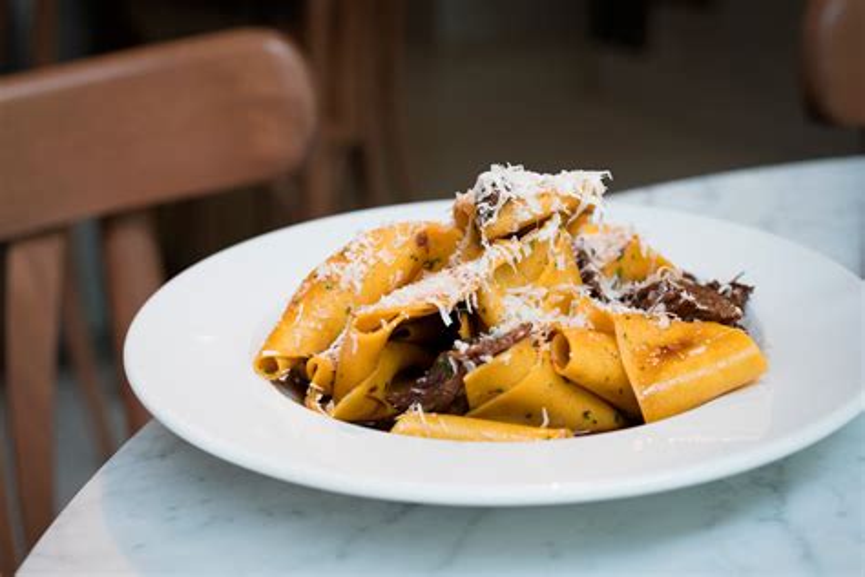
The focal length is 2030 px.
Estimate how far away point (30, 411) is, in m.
1.000
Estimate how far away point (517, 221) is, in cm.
76.6
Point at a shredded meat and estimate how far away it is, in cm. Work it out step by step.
Location: (453, 375)
Edges: (398, 409), (528, 324)
Span in the image = √((528 - 398)² + (409 - 324)²) = 155 px
Actual span ≈ 5.7 cm
Depth = focal length · actual span / span in the image = 2030 · 5.7 / 155 = 74.7 cm
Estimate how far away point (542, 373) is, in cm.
74.3
